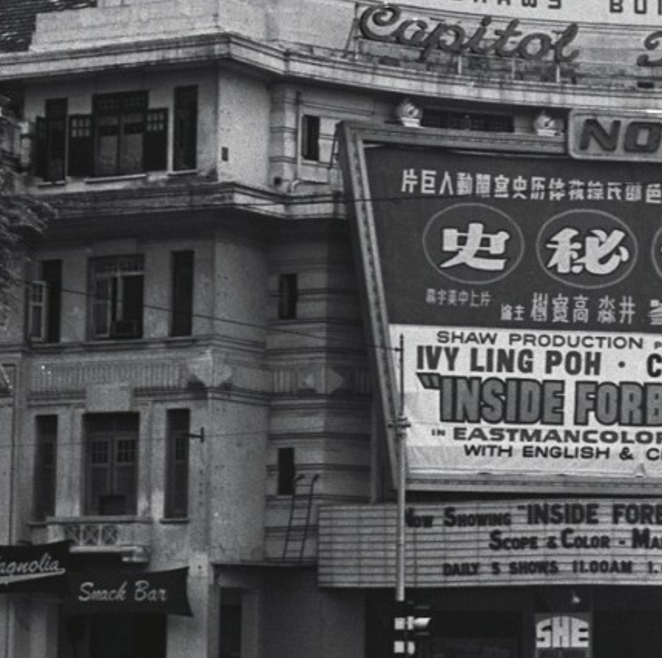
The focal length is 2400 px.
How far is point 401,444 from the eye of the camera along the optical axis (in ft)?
185

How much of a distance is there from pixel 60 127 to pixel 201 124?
13.1 ft

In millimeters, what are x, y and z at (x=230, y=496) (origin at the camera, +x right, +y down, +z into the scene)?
(-2418, 4036, 57864)

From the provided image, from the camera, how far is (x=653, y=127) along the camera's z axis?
5880cm

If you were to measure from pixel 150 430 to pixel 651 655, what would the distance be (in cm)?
1386

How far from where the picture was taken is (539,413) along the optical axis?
191 ft

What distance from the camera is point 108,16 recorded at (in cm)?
6027

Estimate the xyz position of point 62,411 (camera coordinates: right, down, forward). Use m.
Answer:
(-6.61, 2.03, 59.26)

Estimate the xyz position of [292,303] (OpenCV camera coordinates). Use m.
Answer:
(-0.95, -0.63, 59.46)

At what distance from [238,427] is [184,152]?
22.4 ft

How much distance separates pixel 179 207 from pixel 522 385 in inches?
367

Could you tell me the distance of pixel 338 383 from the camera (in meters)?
58.7

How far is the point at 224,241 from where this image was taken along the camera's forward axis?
5845cm

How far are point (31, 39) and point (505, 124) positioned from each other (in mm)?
12511

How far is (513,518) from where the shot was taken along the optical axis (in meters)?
57.0

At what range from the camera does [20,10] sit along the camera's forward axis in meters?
67.3

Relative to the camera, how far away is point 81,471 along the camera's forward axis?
193 feet

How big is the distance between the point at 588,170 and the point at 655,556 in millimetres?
9633
